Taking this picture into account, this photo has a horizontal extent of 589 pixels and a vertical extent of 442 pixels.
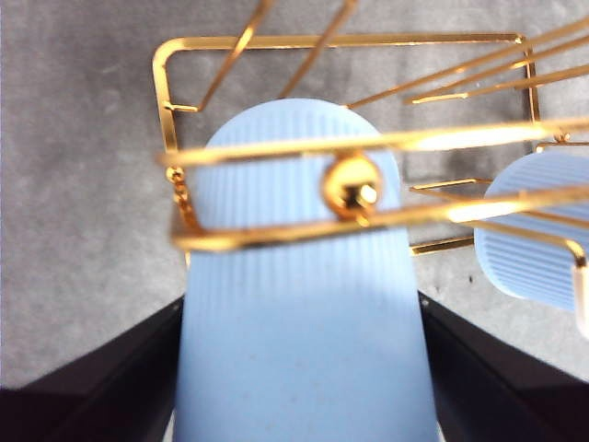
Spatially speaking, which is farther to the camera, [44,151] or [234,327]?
[44,151]

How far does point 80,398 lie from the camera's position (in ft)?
0.248

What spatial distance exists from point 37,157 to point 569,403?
22.5 centimetres

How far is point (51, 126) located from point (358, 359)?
192 mm

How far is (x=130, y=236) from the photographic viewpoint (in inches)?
8.54

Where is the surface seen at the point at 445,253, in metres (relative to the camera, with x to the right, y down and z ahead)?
(0.094, 0.021, 0.272)

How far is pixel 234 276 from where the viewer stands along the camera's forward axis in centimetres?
8.9

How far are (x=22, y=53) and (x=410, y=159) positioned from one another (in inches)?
8.36

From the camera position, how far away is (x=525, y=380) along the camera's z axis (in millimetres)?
80

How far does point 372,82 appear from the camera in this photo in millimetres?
247

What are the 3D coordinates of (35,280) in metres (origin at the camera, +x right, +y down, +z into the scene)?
(-0.131, 0.029, 0.206)

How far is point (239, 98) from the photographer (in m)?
0.226

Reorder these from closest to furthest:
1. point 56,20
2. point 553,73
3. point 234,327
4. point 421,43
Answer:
1. point 234,327
2. point 56,20
3. point 421,43
4. point 553,73

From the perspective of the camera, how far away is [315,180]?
0.307ft

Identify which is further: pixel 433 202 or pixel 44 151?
pixel 433 202

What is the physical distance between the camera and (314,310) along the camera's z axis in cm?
8.4

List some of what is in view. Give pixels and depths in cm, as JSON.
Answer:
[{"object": "cup", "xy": [304, 340], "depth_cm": 8.2}]

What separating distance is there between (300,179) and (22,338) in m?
0.191
